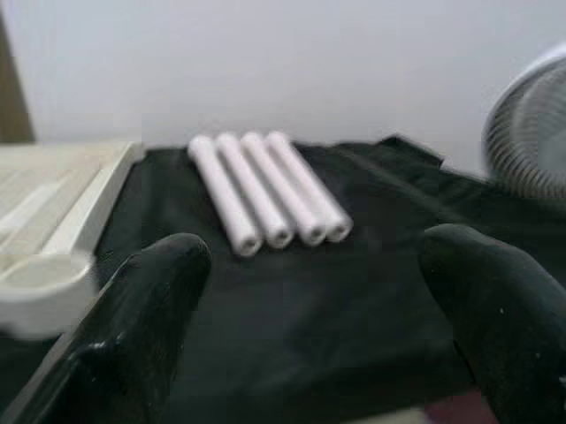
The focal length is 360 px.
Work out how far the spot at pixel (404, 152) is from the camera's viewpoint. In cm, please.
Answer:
74.5 centimeters, roughly.
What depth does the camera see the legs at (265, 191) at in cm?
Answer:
Depth: 43.4 centimeters.
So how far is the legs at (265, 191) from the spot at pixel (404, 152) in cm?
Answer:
They're about 42.4 centimeters apart.
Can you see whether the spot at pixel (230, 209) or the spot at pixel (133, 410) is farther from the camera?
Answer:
The spot at pixel (230, 209) is more distant.
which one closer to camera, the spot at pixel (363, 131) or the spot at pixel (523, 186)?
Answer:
I'd say the spot at pixel (523, 186).
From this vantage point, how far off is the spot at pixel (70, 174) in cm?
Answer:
52.2 centimeters.
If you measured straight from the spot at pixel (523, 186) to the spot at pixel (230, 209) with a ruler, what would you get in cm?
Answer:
approx 38.3 centimeters
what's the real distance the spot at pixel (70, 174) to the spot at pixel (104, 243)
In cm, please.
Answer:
Best guess: 25.4 centimeters.
